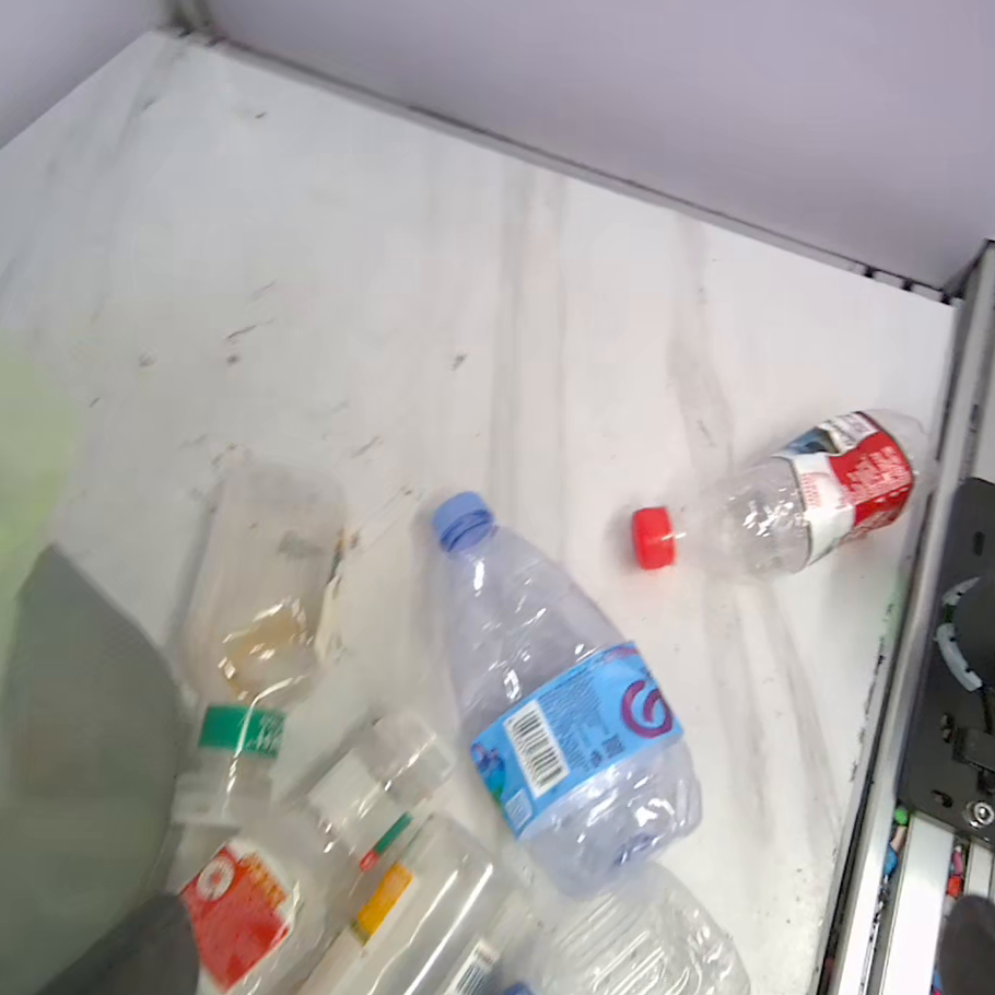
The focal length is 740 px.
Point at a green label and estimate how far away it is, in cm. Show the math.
Pixel: (240, 732)
Opposite edges: (202, 724), (281, 736)
Apparent span = √((281 − 202)² + (736 − 724)²) = 80 px
Real span ≈ 3.5 cm
Distance = focal length × real span / apparent span = 740 × 3.5 / 80 = 32.4 cm
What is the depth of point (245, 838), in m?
0.30
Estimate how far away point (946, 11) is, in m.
0.46
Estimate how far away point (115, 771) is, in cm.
30.7
